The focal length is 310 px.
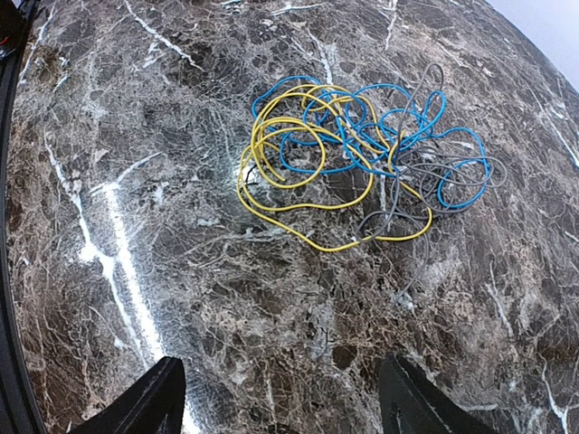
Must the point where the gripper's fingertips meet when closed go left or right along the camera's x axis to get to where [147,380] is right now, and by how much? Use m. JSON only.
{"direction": "left", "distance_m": 0.039}

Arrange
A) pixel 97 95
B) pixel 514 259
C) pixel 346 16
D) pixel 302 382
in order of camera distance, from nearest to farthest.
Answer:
pixel 302 382, pixel 514 259, pixel 97 95, pixel 346 16

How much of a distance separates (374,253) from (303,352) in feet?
0.265

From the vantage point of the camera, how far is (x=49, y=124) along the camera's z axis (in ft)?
0.848

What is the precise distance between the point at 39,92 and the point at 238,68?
0.258m

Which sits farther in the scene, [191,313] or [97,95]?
[97,95]

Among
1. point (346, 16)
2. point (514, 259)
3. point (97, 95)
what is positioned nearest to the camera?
point (514, 259)

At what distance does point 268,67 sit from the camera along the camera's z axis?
10.57 inches

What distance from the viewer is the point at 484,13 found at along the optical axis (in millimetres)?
321

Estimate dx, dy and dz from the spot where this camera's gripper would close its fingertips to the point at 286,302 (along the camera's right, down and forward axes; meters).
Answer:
(0.003, 0.003, 0.101)

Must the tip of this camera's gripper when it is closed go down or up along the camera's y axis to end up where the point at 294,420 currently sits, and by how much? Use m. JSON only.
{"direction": "down", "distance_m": 0.076}

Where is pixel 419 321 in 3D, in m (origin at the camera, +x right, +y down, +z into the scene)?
(0.093, 0.070, 0.187)

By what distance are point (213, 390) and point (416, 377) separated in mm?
145

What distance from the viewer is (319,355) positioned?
0.597ft

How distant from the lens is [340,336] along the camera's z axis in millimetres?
186

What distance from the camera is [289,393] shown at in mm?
174

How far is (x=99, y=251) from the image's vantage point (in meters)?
0.209

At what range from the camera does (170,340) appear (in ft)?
0.611

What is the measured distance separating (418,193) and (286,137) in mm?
109

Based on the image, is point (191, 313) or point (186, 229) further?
point (186, 229)

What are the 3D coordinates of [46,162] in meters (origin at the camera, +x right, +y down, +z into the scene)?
(-0.230, -0.054, 0.241)

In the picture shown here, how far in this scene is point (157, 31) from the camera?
30.1cm

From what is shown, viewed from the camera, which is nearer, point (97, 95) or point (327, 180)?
point (327, 180)

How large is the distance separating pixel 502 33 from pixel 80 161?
1.761 feet

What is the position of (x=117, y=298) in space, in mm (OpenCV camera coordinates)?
(-117, 58, 196)

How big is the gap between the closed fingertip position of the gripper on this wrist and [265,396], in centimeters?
10.1

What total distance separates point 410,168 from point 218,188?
0.483ft
